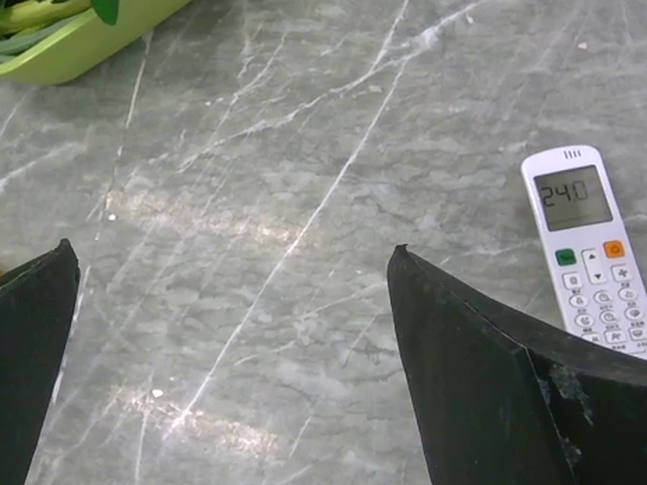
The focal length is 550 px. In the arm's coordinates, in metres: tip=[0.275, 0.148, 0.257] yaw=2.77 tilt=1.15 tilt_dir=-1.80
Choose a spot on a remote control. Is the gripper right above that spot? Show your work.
Remote control: pixel (596, 278)
Going straight down, the gripper lands at: (354, 307)
Error right in the image ≈ 0.145 m
Error up in the image ≈ 0.014 m
Image right, in the arm's axes = (cos(yaw), sin(yaw)) = (cos(2.77), sin(2.77)) = (-0.932, 0.363)
Image up, in the arm's axes = (-sin(yaw), cos(yaw)) = (-0.363, -0.932)
Move = error right × image right + error up × image up = 0.145 × (-0.932, 0.363) + 0.014 × (-0.363, -0.932) = (-0.140, 0.040) m
New position = tip + move = (0.275, 0.148) + (-0.140, 0.040) = (0.135, 0.188) m
Distance to move = √((-0.140)² + 0.040²) = 0.146 m
Lined up (within 0.02 m)? 0.146 ≥ 0.02, so no
